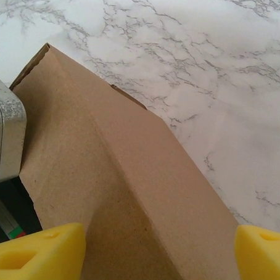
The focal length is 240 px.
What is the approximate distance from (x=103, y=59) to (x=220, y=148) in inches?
7.05

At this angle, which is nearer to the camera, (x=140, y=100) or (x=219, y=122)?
(x=219, y=122)

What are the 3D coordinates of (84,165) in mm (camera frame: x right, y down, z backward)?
(-23, 10, -103)

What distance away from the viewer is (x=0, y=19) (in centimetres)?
39.1

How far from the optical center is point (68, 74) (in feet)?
0.372

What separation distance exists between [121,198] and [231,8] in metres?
0.253

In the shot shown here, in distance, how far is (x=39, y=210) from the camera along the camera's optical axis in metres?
0.113

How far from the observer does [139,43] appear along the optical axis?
0.948ft

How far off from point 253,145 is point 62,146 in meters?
0.180

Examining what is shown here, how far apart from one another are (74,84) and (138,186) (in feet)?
0.179

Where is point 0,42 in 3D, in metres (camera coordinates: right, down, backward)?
(-0.210, -0.146, -0.381)

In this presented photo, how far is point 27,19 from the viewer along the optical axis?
0.369m

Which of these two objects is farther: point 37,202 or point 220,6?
point 220,6

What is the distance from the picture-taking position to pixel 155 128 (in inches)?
7.60

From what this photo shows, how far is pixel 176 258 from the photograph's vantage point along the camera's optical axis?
0.277 ft

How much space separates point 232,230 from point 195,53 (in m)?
0.184

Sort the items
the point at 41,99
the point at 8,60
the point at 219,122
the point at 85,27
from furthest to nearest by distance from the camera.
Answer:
the point at 8,60 → the point at 85,27 → the point at 219,122 → the point at 41,99

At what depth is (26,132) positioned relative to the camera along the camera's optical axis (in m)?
0.122

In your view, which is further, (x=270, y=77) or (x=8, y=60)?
(x=8, y=60)

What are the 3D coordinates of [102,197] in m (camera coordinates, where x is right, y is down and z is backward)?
(-0.015, 0.023, -0.097)

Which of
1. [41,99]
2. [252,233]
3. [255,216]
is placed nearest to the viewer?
[252,233]

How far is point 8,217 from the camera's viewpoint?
0.418ft

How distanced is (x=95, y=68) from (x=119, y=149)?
0.225 metres
